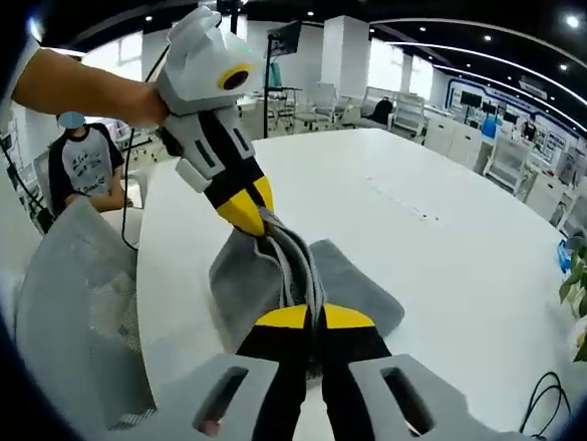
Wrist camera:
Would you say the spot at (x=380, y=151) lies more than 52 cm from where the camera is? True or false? true
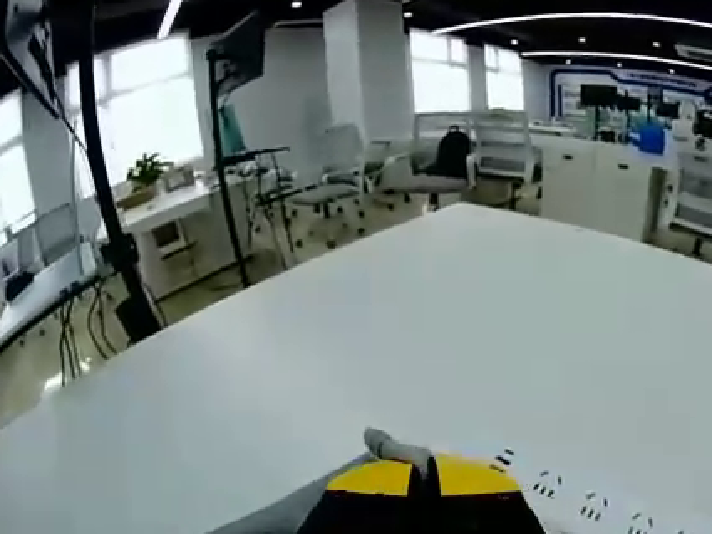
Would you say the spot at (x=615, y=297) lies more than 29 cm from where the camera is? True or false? true
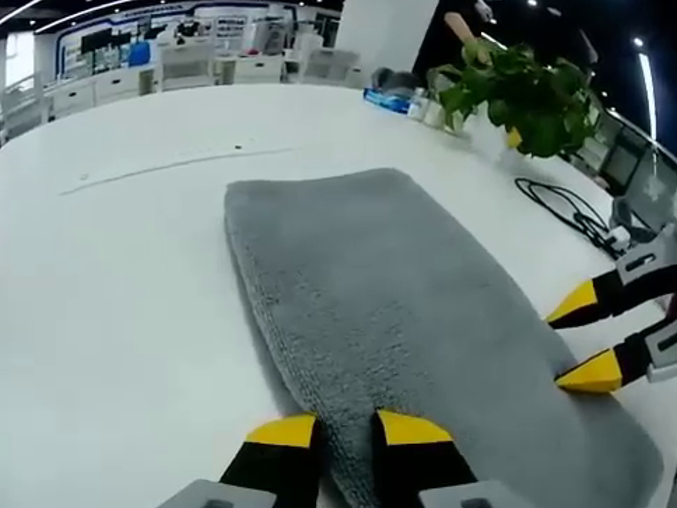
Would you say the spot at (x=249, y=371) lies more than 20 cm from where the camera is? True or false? false
